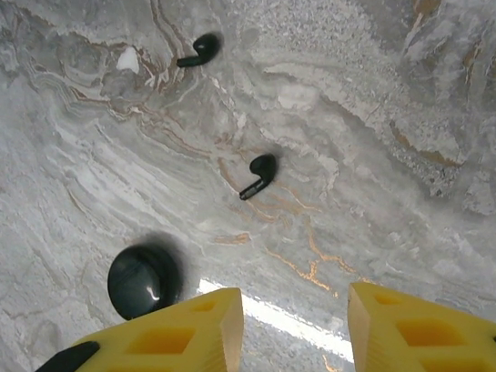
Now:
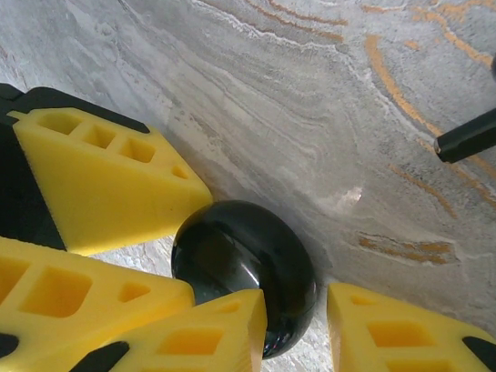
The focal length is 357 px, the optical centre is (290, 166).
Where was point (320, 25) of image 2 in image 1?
[202, 152]
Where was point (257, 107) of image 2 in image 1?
[172, 184]
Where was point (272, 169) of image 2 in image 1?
[177, 212]
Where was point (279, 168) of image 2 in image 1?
[180, 212]
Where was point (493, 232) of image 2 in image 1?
[260, 226]
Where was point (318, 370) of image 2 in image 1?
hidden
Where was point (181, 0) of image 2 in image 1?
[138, 134]
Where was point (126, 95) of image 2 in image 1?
[90, 178]
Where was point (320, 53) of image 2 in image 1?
[201, 162]
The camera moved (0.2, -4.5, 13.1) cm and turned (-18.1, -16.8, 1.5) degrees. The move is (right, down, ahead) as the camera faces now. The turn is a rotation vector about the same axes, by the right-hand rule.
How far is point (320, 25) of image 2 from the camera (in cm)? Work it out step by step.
Same point in image 1: (202, 152)
Lens distortion: small
Corrected for the turn = (202, 152) rotated by (18.1, 16.8, -1.5) degrees = (305, 36)
Parallax in x = 305 - 320 = -15 px
Pixels from centre = 305 - 290 = 15 px
Depth = (focal length · move right - pixels from centre · move ahead) / parallax = (357 · 0.2 - 15 · 13.1) / (-15) = (71.4 - 196.5) / (-15) = -125.1 / (-15) = 8.3 cm
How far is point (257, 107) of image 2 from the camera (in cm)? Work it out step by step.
Same point in image 1: (172, 184)
Lens distortion: small
Corrected for the turn = (172, 184) rotated by (18.1, 16.8, -1.5) degrees = (279, 72)
Parallax in y = 72 - 107 = -35 px
Pixels from centre = 72 - 166 = -94 px
Depth = (focal length · move down - pixels from centre · move ahead) / parallax = (357 · (-4.5) - (-94) · 13.1) / (-35) = (-1606.5 - (-1231.4)) / (-35) = -375.1 / (-35) = 10.7 cm
